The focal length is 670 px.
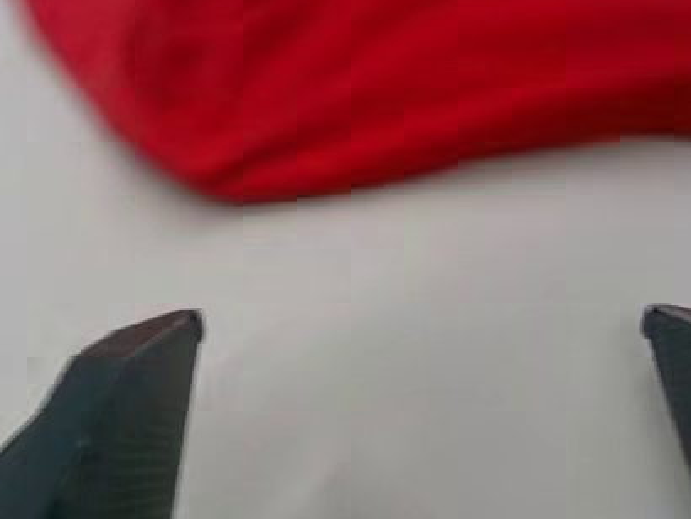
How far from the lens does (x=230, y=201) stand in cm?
17.8

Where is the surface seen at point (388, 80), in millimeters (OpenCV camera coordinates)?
(10, -43, 160)

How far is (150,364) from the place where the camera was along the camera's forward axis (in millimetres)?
79

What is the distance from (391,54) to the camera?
0.541 feet

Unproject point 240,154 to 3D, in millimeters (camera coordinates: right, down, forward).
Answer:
(-26, -26, 168)

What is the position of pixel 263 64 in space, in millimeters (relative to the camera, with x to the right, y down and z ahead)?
(-23, -54, 186)

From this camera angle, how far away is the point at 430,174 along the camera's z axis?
0.150 metres

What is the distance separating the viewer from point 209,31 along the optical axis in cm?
20.1

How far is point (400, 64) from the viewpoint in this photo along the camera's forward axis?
16.1cm

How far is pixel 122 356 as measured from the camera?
7.4cm

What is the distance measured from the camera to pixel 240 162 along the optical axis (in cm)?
16.8

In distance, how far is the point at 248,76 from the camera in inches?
7.32
